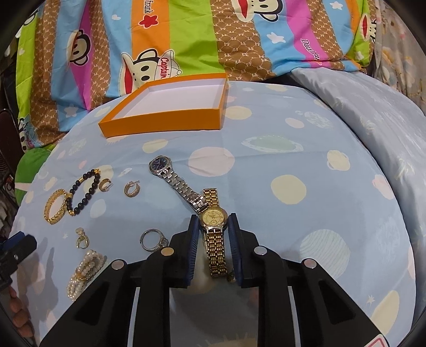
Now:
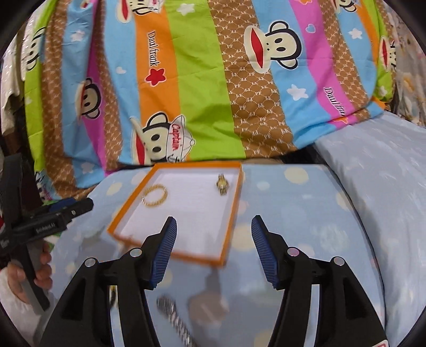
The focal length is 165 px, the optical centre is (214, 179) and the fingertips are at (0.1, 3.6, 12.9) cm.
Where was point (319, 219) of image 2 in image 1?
[301, 108]
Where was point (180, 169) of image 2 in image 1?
[169, 84]
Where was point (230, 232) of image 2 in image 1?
[222, 110]
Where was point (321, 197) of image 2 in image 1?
[300, 99]
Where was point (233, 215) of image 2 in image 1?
[223, 102]
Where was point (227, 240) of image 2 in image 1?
[220, 113]
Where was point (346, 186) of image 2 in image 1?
[321, 94]
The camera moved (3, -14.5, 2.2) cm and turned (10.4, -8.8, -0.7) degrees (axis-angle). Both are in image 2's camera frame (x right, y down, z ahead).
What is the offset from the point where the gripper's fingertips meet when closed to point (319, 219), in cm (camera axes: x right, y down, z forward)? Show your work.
Same point in image 1: (301, 108)
Lens distortion: too large to triangulate
Depth: about 21.9 cm
Right of the camera: about 16.7 cm
Down from the camera: about 6.4 cm
From the fingertips = (right, down, depth) - fingertips = (16.7, 6.4, 21.9) - (0.1, 3.6, 12.9) = (16.6, 2.8, 9.0) cm
Is that point where the fingertips would close? no
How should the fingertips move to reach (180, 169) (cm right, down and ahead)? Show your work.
Same point in image 1: (169, 84)
Lens distortion: too large to triangulate
Depth: about 37.9 cm
Right of the camera = (x - centre x) * depth / focal length = (180 - 214) * 37.9 / 165 = -7.8 cm
Down from the camera = (y - centre y) * depth / focal length = (169 - 179) * 37.9 / 165 = -2.3 cm
From the fingertips = (right, down, depth) - fingertips = (-7.8, -2.3, 37.9) - (0.1, 3.6, 12.9) = (-7.9, -5.9, 25.0) cm
Is that point where the fingertips would close? no
